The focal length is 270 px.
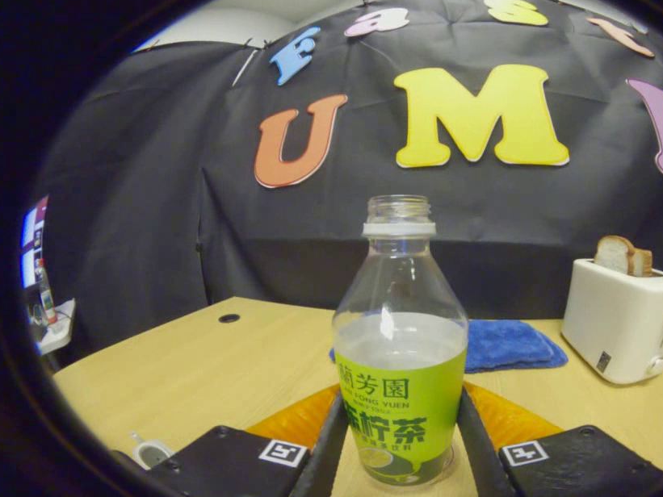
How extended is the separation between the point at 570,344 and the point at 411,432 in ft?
1.354

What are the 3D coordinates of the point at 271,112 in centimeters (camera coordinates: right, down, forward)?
(-25.6, -55.3, 81.2)

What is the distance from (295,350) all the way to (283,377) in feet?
0.295

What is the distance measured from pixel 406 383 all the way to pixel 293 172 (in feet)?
2.359

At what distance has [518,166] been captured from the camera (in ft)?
1.236

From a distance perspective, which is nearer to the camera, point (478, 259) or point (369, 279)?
point (369, 279)

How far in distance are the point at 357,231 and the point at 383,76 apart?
0.500 m

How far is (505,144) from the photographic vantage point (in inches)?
15.22

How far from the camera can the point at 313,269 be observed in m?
0.675

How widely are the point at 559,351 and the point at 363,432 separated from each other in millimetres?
356

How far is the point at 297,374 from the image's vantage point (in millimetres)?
337

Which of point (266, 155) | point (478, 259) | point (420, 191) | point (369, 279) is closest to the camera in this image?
point (369, 279)

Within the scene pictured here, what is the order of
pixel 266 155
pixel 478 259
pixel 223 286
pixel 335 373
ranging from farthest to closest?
1. pixel 223 286
2. pixel 266 155
3. pixel 478 259
4. pixel 335 373

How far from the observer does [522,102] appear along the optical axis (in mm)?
348

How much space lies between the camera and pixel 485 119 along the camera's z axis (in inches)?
16.01

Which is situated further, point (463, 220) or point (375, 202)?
point (463, 220)

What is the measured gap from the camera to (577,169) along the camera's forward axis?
0.971 feet

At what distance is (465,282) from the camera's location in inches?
17.95

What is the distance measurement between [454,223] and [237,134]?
0.874 meters

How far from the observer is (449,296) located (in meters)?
0.096

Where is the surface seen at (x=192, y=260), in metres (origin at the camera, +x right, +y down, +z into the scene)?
(-0.557, 0.035, 0.919)

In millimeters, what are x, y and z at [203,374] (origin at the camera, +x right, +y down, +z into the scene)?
(-227, 214, 338)

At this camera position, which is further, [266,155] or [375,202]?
[266,155]
